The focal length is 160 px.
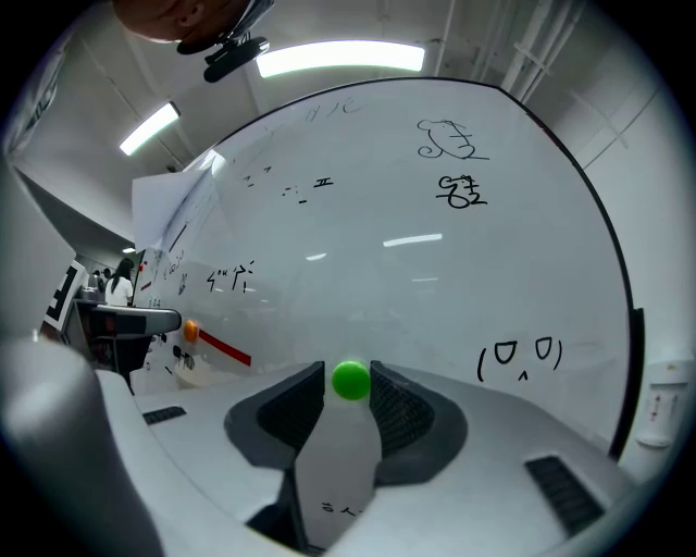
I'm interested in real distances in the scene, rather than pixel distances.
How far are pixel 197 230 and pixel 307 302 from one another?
28.5cm

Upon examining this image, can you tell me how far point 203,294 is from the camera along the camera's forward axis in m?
0.183

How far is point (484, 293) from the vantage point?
0.105m

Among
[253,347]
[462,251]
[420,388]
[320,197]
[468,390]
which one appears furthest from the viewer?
[320,197]

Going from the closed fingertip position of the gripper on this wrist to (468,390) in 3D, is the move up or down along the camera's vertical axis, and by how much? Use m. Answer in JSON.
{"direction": "down", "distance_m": 0.028}

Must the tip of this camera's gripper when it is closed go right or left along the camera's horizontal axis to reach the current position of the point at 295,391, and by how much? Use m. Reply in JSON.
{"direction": "left", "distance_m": 0.019}

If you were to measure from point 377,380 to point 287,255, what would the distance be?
135mm

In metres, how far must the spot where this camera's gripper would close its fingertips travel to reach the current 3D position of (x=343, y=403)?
0.043

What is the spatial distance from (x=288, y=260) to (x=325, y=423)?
15.0 centimetres

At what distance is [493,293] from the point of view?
0.103 meters

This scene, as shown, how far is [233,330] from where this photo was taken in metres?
0.154

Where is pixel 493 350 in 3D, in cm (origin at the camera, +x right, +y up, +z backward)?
(10.8, -5.3, -9.2)

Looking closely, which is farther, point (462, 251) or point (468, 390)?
point (462, 251)

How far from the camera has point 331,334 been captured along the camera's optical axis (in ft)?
0.418

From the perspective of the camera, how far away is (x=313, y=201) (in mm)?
170

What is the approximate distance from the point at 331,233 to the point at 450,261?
0.108 m

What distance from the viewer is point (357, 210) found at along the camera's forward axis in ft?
0.500

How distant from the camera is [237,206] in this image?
0.212m

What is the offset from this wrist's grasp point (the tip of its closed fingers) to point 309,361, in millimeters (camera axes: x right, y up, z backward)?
(-24, -15, -19)

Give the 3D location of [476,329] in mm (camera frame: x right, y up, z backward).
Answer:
(95, -37, -100)

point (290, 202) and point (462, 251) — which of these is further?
point (290, 202)

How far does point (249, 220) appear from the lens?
0.632 feet

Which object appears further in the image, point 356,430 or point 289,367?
point 289,367

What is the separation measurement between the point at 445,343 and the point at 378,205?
13.2cm

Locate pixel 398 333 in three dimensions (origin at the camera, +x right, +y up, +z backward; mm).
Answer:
(38, -40, -115)

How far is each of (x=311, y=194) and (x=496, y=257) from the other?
19.5 centimetres

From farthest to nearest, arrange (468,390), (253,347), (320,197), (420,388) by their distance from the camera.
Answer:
(320,197), (253,347), (468,390), (420,388)
